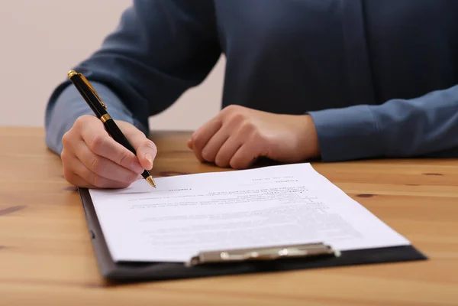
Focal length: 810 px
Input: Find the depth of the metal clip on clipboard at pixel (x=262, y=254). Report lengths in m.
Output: 0.514 m
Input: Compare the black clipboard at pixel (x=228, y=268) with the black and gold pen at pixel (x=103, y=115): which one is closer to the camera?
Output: the black clipboard
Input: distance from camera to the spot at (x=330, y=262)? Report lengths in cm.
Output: 52.0 cm
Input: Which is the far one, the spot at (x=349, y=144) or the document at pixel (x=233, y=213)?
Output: the spot at (x=349, y=144)
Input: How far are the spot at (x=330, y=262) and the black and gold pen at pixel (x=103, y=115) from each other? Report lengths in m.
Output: 0.268 m
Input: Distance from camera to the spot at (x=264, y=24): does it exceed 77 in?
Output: no
